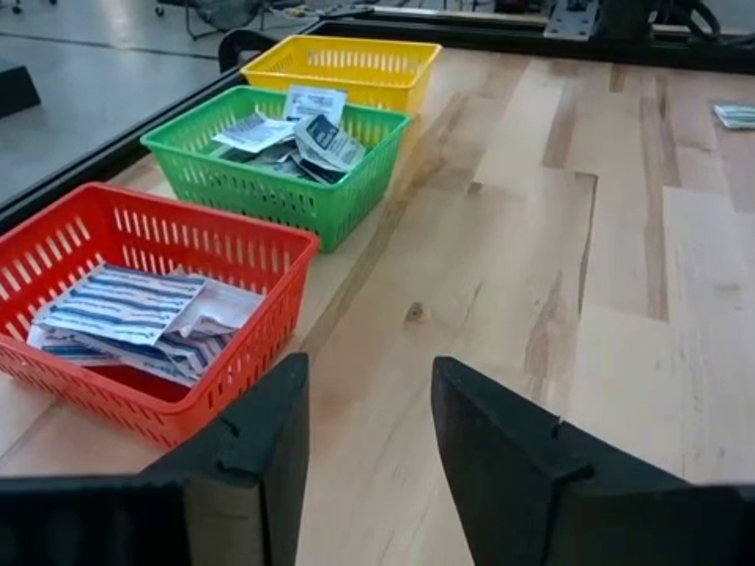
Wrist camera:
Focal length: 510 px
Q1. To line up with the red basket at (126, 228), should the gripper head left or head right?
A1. left

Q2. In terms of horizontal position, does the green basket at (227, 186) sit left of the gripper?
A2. yes

